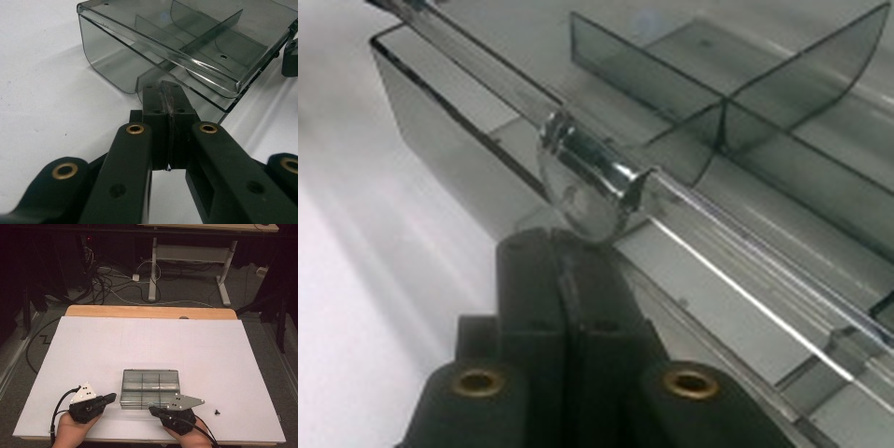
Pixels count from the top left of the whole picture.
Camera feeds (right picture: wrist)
Depth reading at point (401, 225)? Answer in millimeters. No need to be exact. Write numbers in words. Answer: One hundred seventy-one millimetres.
Need the camera-distance difference: point (767, 176) minus point (418, 103). Answer in millimeters. No need to be exact. Write numbers in words. Answer: Thirty-three millimetres.
Estimate, in the real 3D scene, the distance from point (346, 56) to point (331, 321). Answer in millimeters. No need to be exact. Write numbers in words. Answer: One hundred twenty-six millimetres.
Give the depth of point (331, 321) relative to the camera. Answer in millimeters. No need to be exact. Write numbers in words. Answer: One hundred forty-nine millimetres.
I'm trying to figure out if point (346, 56) or point (308, 231) is closer to the camera. Which? Answer: Point (308, 231).
Say the depth of point (389, 56). Answer in millimeters. No need to be exact. Write numbers in words. Answer: One hundred forty-five millimetres.
